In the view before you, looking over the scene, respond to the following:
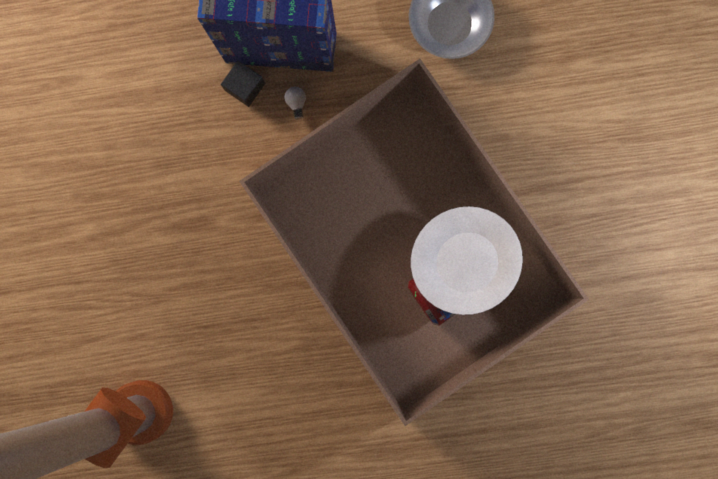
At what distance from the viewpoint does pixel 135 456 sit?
4.498ft

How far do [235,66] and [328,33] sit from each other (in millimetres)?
177

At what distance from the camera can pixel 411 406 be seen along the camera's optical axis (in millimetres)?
1361

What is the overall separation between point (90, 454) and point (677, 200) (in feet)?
2.926

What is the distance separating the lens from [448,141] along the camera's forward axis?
139.1 cm

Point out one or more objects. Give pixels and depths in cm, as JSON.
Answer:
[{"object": "plate", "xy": [466, 260], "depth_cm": 129.8}, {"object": "bowl", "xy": [451, 25], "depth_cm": 140.2}]

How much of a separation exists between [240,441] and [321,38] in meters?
0.591

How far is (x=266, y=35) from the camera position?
4.066 feet

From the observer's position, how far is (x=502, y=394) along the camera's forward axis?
1.366 metres

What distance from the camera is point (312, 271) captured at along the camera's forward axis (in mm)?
1382

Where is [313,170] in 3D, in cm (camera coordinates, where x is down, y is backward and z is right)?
(-10.3, -139.2, -6.9)

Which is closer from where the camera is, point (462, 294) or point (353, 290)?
point (462, 294)

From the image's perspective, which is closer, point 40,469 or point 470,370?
point 40,469

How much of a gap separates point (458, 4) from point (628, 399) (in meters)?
0.636

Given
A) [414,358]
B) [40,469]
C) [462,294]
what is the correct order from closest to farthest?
[40,469] < [462,294] < [414,358]

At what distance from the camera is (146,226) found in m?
1.395

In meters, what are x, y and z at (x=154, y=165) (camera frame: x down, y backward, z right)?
(-0.111, -1.401, -0.307)

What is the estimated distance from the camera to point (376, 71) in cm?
140.4
